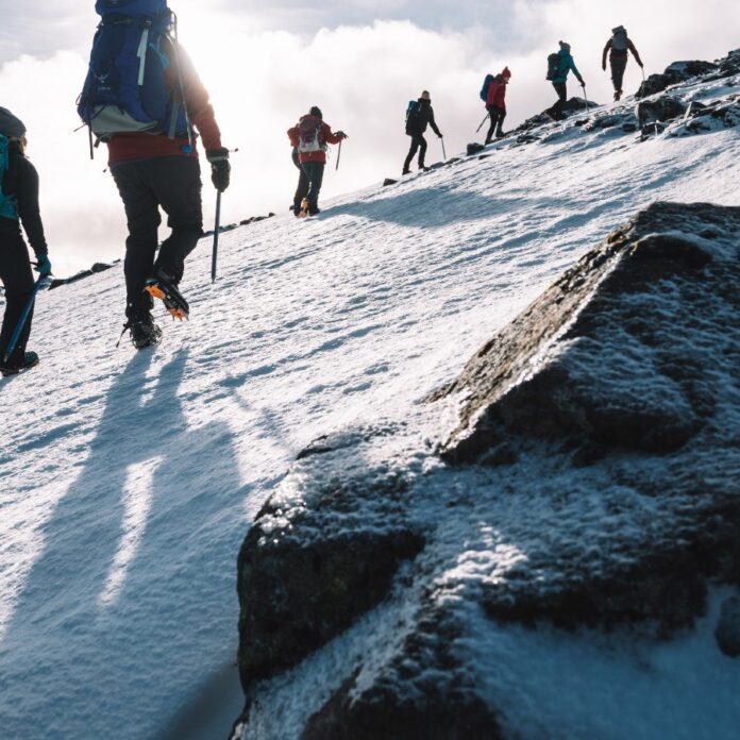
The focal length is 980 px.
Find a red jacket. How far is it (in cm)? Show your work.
Location: (161, 140)
Edges: (110, 166), (206, 90)
Apparent span = √((206 − 110)² + (166 − 90)²) = 122 px
Real span ≈ 55.5 cm
Distance from the camera = focal length × real span / apparent span = 980 × 55.5 / 122 = 445.8 cm
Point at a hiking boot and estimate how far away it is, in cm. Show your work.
Location: (168, 293)
Edges: (153, 276), (187, 317)
Apparent span = √((187 − 153)² + (317 − 276)²) = 53 px
Real span ≈ 24.9 cm
Distance from the camera = focal length × real span / apparent span = 980 × 24.9 / 53 = 460.4 cm
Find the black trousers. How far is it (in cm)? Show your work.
Location: (146, 220)
Edges: (139, 314), (169, 156)
Apparent span = √((169 − 139)² + (314 − 156)²) = 161 px
Real span ≈ 73.7 cm
Distance from the camera = focal length × real span / apparent span = 980 × 73.7 / 161 = 448.6 cm
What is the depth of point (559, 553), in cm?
233.0
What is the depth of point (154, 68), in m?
4.293
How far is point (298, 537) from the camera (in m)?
2.510
